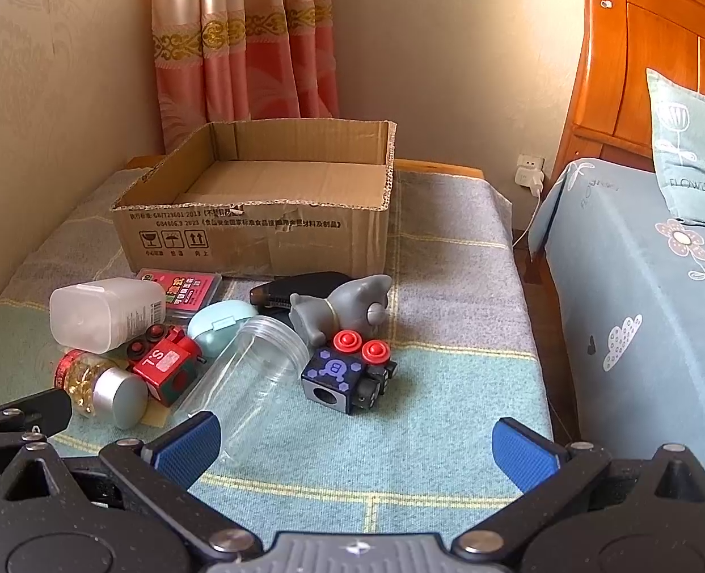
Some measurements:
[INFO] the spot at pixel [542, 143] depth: 1.146m
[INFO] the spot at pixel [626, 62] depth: 0.793m
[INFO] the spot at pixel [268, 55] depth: 0.756m
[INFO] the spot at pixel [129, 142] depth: 0.605m
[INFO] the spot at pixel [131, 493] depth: 0.064m
